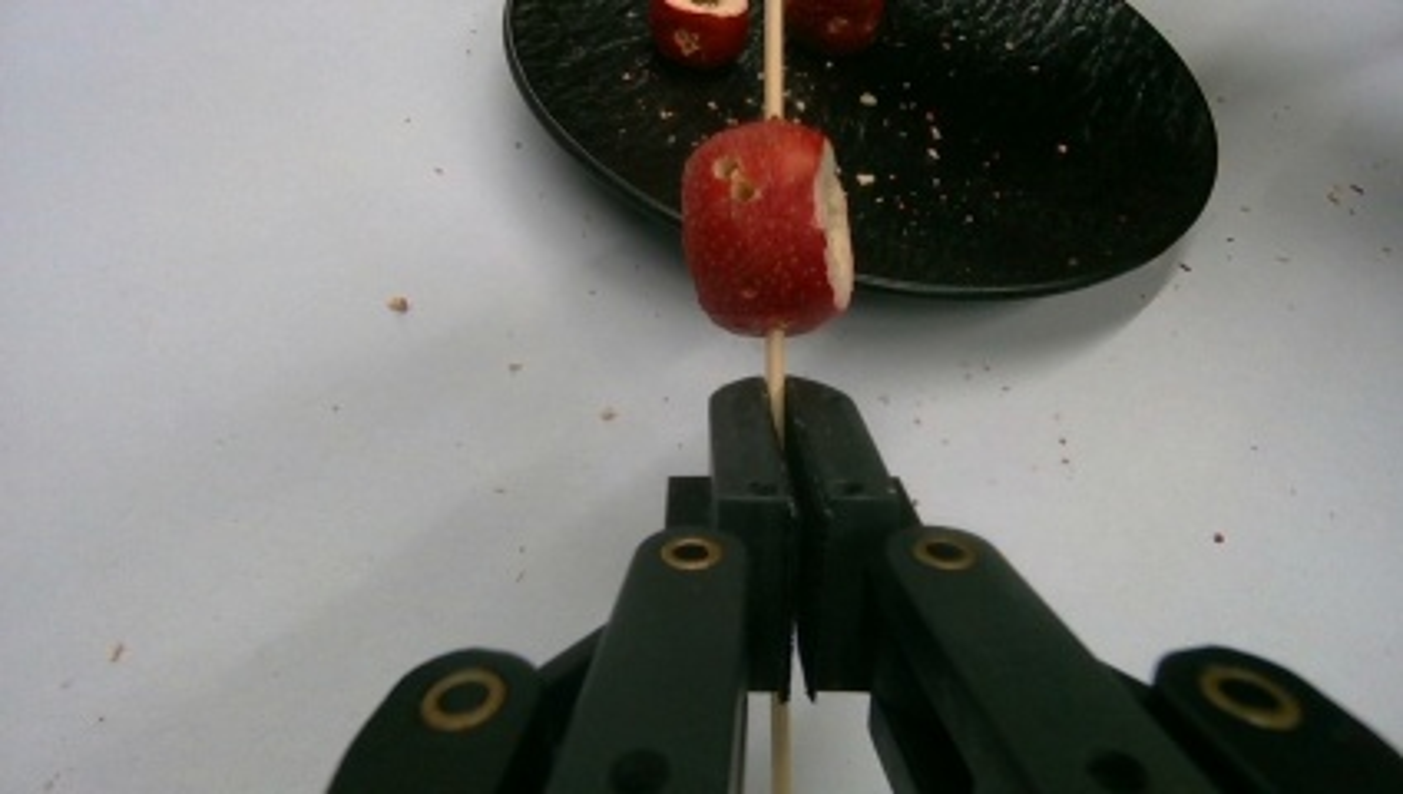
Question: Camera-relative depth: does the black plate @ [1014, 120] move closer or farther to get to the red fruit @ [766, 246]?
Answer: closer

Question: Which way, left or right, should the black plate @ [1014, 120] be dragged across the image to reach the red fruit @ [766, 246]?
Answer: left

Question: Estimate the width of the red fruit @ [766, 246]: is it above 0.9 cm? Yes or no?
Answer: yes

Question: To land on the black plate @ [1014, 120], should the red fruit @ [766, 246] move up or down on screen?
Answer: up

